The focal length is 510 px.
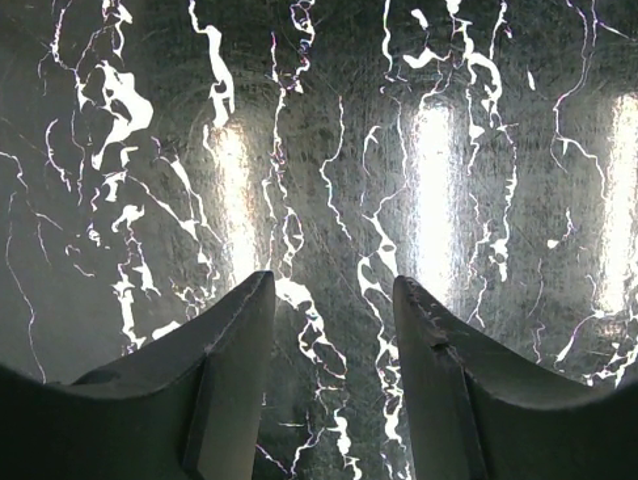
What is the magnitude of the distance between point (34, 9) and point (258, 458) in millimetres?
298

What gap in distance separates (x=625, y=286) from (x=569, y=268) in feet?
0.13

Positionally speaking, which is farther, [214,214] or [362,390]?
[362,390]

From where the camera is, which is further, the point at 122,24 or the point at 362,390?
the point at 362,390

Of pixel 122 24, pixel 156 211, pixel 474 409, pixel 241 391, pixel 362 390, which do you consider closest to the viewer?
pixel 474 409

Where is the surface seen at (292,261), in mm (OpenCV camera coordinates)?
(-15, 13, 304)

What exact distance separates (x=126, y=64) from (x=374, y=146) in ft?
0.46

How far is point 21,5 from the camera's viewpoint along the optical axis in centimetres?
26.5

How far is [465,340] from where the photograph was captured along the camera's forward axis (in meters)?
0.09

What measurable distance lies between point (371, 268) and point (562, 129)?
0.438 ft

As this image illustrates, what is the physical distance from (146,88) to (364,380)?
217 mm

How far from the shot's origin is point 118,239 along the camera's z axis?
30.3cm

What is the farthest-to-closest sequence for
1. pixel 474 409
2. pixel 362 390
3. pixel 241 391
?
pixel 362 390 > pixel 241 391 > pixel 474 409

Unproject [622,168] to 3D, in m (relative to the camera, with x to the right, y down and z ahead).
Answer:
(0.174, -0.041, 0.281)

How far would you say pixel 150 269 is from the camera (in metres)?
0.31

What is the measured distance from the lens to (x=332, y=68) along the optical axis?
270mm

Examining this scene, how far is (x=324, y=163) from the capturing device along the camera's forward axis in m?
0.29

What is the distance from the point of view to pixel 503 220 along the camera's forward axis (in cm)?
29.3

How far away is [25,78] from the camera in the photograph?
0.28 m

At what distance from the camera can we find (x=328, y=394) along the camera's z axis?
33.1 centimetres

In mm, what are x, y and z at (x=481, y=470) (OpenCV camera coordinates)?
(20, 29, 63)

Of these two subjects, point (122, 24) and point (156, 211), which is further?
point (156, 211)

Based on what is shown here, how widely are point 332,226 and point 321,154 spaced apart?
4.2 cm
